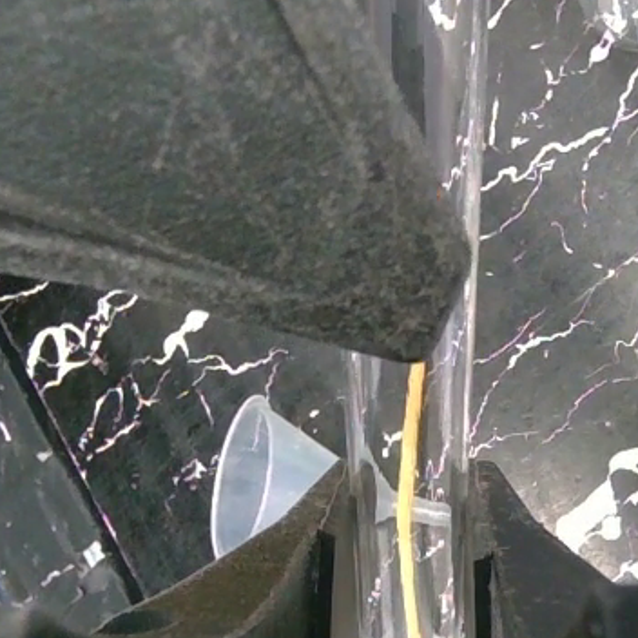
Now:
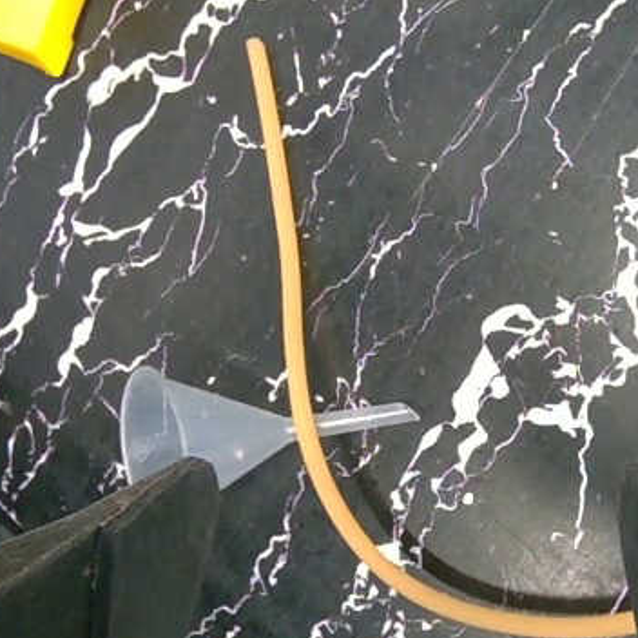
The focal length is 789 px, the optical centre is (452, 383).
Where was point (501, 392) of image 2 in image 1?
[611, 533]
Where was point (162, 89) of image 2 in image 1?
hidden
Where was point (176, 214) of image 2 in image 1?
hidden
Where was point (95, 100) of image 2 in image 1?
hidden
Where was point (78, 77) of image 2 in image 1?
hidden
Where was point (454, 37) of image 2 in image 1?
out of view
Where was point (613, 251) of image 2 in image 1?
out of view
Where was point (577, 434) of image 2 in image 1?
out of view
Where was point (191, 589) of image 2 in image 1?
on the gripper
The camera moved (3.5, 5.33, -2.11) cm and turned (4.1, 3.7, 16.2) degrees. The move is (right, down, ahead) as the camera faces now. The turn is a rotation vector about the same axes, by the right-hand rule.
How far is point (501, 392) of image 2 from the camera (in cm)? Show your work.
Same point in image 1: (611, 533)
Lens distortion: small
Corrected for the turn = (611, 533) rotated by (-4.1, -3.7, -16.2) degrees = (604, 546)
Shift in y = 546 − 392 = 154 px
Pixels from centre = 546 − 383 = 163 px
Depth = (focal length × move down − pixels from centre × move ahead) / shift = (789 × 5.33 − 163 × (-2.11)) / 154 = (4205.37 − (-343.93)) / 154 = 4549.3 / 154 = 29.5 cm
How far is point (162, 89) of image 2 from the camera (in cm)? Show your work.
Same point in image 1: hidden, so can't triangulate
Estimated depth ≈ 34.1 cm
